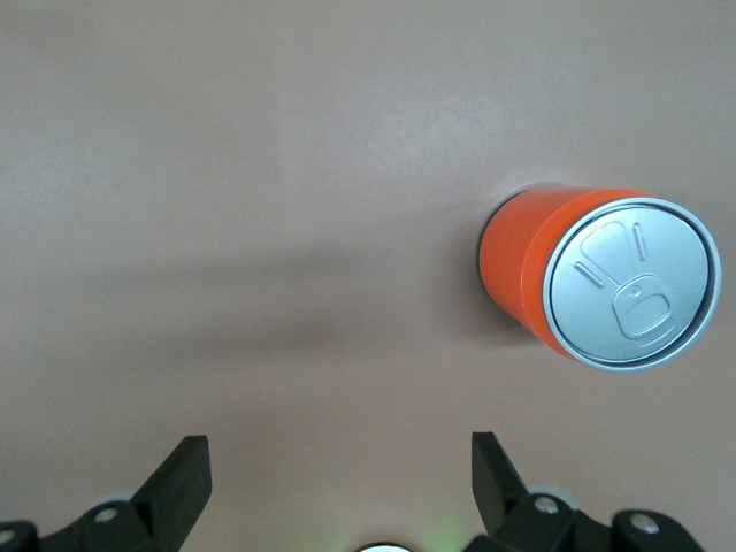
[INFO] the can from gripper fingertips: 33.3 centimetres
